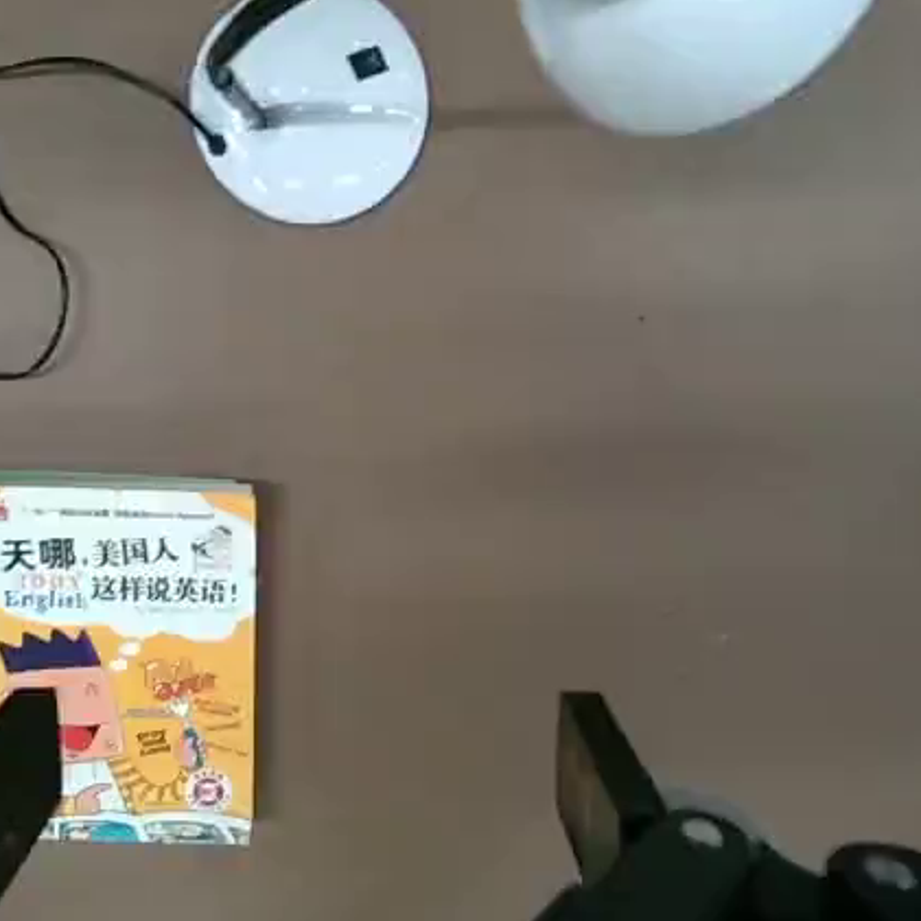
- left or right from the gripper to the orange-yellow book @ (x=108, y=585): Left.
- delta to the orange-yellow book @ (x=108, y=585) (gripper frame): Left by 6.0 inches, down by 3.6 inches, forward by 13.9 inches.
